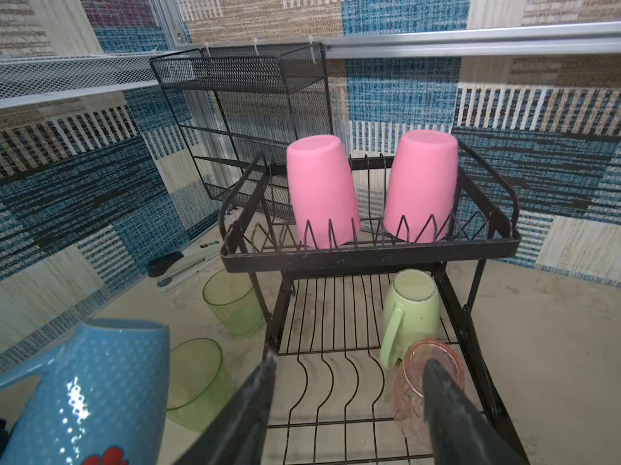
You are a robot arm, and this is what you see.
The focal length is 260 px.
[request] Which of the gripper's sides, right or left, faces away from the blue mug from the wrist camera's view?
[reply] right
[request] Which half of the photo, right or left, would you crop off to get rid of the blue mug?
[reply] left
